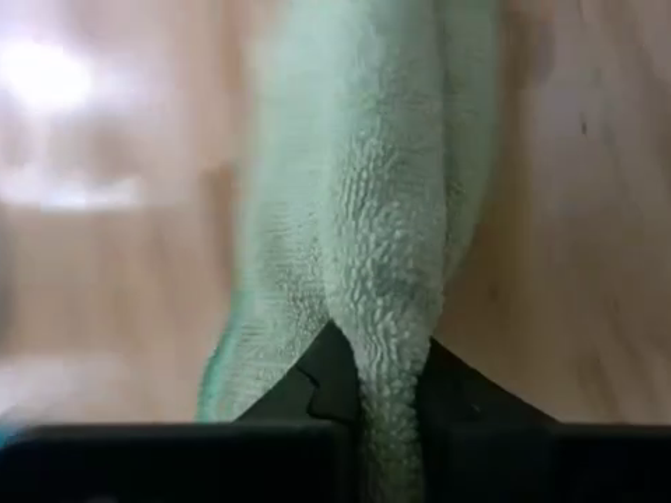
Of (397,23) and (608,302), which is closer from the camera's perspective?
(397,23)

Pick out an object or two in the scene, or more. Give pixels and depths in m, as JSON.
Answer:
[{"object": "green towel", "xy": [382, 370], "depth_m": 0.077}, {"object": "cloth", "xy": [365, 196], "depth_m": 0.104}]

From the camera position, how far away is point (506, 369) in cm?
15.8

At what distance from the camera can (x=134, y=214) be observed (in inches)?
9.53

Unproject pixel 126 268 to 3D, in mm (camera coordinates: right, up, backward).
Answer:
(-114, -10, -246)

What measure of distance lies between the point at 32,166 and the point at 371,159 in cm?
26.6

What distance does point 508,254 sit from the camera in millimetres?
157

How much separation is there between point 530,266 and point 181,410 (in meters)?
0.181

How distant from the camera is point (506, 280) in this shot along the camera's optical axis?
0.517ft

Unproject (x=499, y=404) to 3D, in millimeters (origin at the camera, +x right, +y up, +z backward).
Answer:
(23, -21, -63)

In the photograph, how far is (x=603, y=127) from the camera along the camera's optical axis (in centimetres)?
14.3

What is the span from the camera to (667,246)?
136 mm

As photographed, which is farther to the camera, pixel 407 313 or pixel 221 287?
pixel 221 287

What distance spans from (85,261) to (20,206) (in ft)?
0.240

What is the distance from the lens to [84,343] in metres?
0.264

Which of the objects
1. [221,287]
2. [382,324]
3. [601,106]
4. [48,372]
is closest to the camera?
[382,324]

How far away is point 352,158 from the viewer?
10.9cm

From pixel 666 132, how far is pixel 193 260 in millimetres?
196
